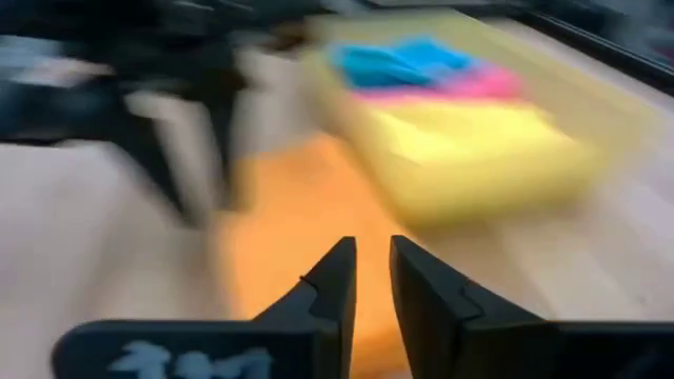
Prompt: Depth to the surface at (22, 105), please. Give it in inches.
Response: Around 6.6 in.

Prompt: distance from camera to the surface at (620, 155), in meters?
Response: The depth is 0.281 m.

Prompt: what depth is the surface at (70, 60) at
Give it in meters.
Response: It's roughly 0.167 m from the lens.

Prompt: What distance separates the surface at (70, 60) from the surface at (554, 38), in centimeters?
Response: Somewhere around 63.6 cm.

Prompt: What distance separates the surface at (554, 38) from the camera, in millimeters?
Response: Roughly 543 mm.

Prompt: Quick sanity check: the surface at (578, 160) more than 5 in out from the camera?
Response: yes

